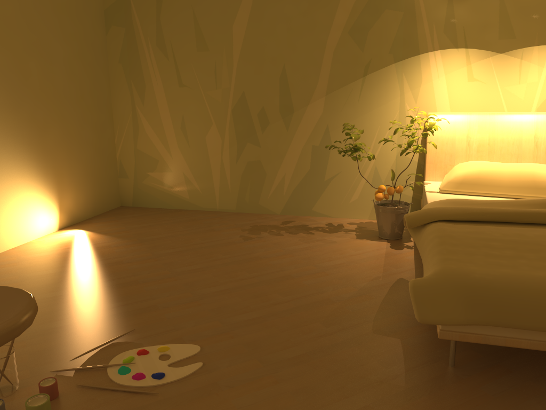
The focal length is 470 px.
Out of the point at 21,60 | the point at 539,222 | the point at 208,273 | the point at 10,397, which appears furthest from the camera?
the point at 21,60

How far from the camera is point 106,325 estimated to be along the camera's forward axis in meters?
2.21

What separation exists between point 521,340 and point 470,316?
0.69 feet

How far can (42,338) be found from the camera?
82.5 inches

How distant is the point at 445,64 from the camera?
3602 mm

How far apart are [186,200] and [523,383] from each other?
3295 mm

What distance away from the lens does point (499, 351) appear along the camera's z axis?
6.36 feet

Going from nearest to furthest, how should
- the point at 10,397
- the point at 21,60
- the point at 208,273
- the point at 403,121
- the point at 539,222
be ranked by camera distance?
the point at 10,397 → the point at 539,222 → the point at 208,273 → the point at 21,60 → the point at 403,121

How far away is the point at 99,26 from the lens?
420cm

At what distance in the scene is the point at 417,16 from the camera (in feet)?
11.8

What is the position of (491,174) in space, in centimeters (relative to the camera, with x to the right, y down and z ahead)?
(142, -20, 307)

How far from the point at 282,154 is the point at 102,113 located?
1693 mm

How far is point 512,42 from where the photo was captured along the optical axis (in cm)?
345

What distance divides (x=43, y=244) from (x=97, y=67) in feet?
5.53

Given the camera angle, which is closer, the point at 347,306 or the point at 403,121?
the point at 347,306

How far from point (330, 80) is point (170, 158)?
162 cm

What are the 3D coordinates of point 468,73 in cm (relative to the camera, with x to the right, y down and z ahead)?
(148, -99, 357)

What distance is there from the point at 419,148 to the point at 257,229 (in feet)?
4.49

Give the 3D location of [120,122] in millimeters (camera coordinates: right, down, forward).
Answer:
(-1431, -774, 4446)

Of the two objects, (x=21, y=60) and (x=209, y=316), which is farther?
(x=21, y=60)

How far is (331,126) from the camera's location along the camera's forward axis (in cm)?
393

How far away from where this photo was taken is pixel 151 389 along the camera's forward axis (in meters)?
1.71

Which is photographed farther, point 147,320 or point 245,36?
point 245,36
